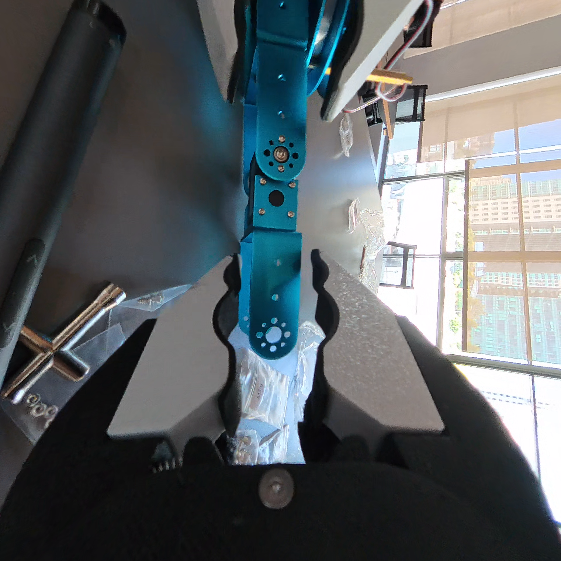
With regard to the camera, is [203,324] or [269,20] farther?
[269,20]

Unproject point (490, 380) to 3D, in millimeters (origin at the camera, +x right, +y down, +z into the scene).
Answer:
(2064, 990, 2920)

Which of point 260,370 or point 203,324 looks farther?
point 260,370

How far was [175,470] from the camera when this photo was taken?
5.2 centimetres

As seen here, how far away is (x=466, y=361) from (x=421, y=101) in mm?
2583

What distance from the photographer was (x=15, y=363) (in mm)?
92

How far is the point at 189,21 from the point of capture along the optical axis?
0.491 feet

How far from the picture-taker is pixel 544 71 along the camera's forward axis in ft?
12.064

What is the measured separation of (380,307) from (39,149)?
0.113 m

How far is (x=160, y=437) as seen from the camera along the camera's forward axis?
62 mm

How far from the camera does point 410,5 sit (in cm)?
9.6

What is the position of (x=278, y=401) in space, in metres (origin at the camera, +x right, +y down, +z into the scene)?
(-0.002, 0.098, 0.242)

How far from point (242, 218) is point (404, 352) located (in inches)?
5.60

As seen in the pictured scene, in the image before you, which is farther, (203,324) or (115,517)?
(203,324)

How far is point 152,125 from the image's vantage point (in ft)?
0.436

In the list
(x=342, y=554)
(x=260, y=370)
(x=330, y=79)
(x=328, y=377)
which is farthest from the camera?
(x=260, y=370)

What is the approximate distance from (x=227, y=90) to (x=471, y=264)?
155.39 inches

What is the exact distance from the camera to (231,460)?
188mm

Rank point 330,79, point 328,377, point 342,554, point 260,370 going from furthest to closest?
point 260,370 > point 330,79 > point 328,377 > point 342,554

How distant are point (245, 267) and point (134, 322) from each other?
0.067 meters

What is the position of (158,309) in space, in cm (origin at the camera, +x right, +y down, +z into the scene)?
(-5.7, 1.4, 13.8)

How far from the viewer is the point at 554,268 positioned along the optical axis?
119.36 inches

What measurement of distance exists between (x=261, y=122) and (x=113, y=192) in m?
0.074
